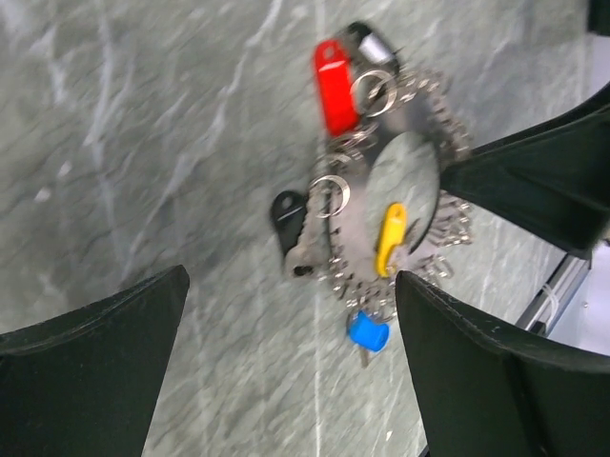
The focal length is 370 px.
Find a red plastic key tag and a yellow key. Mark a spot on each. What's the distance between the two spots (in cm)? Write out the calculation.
Red plastic key tag: pixel (331, 61), depth ≈ 18.2 cm
Yellow key: pixel (395, 221), depth ≈ 24.2 cm
Difference across the image ≈ 9.0 cm
Depth difference = 24.2 - 18.2 = 6.0 cm
Straight-line distance = sqrt(difference across the image^2 + depth difference^2) = sqrt(9.0^2 + 6.0^2) = 10.8 cm
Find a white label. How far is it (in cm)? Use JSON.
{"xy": [372, 47], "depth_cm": 20.0}
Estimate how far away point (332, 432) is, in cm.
25.9
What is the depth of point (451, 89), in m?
0.259
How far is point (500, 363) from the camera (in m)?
0.068
